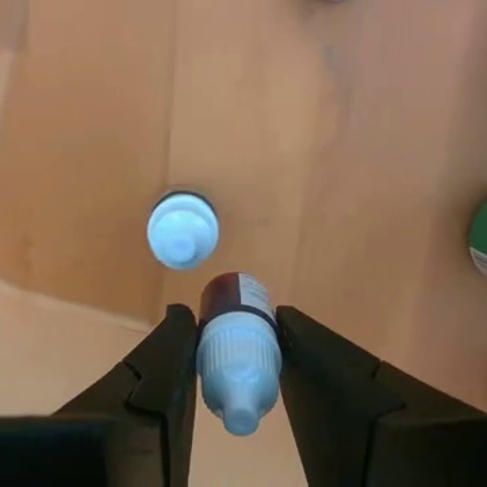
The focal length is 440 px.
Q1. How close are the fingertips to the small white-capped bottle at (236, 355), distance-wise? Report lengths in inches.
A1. Around 1.0 inches

